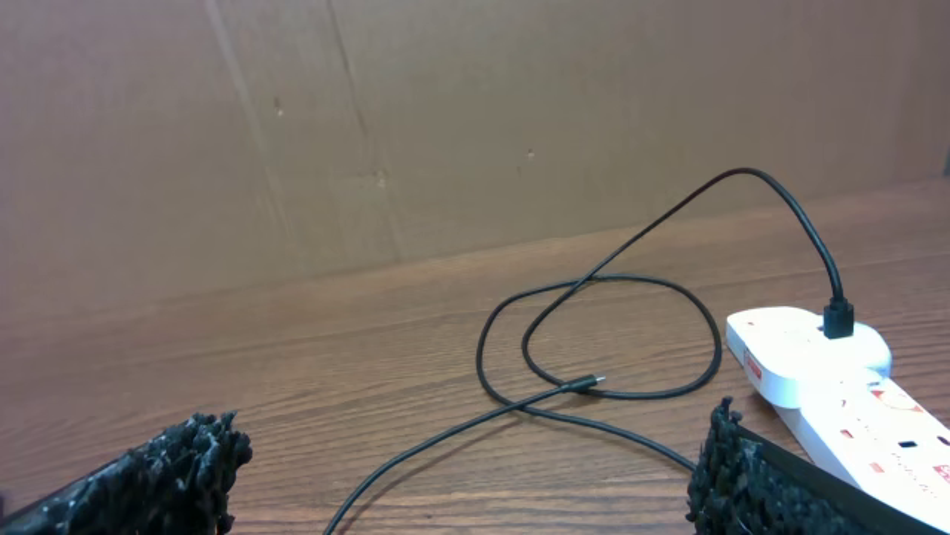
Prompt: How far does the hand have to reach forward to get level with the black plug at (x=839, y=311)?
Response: 166 mm.

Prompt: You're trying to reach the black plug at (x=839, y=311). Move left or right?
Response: Right.

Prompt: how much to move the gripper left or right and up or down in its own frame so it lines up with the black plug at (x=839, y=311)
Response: Right 209 mm, then down 66 mm.

